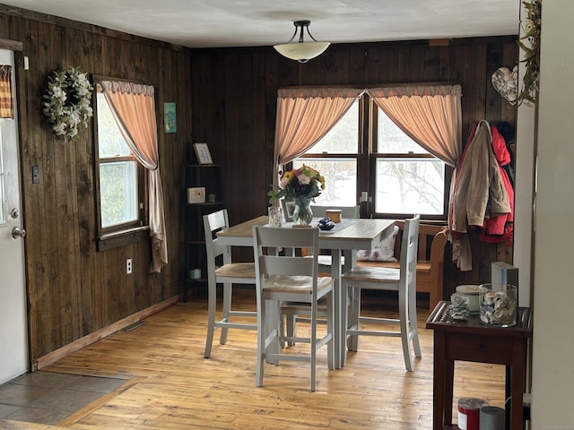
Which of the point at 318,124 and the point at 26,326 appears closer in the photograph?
the point at 26,326

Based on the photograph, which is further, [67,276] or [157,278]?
[157,278]

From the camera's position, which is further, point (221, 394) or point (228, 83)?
point (228, 83)

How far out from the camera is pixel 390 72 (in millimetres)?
6434

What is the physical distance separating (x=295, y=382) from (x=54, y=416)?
1.44m

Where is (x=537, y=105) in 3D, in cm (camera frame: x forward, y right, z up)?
(223, 76, 33)

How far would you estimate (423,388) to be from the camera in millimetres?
4488

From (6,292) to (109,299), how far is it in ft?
4.03

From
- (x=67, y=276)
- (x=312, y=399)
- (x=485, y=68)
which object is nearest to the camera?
(x=312, y=399)

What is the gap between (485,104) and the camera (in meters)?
6.21

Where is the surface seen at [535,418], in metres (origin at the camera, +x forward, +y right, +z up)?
(2.12, 0.72, -0.59)

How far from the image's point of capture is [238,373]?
477cm

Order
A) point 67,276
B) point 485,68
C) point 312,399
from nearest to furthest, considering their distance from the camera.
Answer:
1. point 312,399
2. point 67,276
3. point 485,68

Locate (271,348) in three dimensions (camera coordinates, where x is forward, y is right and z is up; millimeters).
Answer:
(4918, -105, -897)

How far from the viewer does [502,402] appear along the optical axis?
4.30 m

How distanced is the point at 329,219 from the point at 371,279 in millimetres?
530

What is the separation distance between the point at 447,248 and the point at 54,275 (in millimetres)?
3293

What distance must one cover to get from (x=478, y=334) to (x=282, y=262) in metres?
1.86

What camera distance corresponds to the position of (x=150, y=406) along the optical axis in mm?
4207

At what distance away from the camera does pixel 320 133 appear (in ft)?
21.6

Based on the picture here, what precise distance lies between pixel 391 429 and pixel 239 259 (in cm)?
340

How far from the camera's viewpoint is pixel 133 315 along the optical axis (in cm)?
604

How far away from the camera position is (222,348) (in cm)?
530
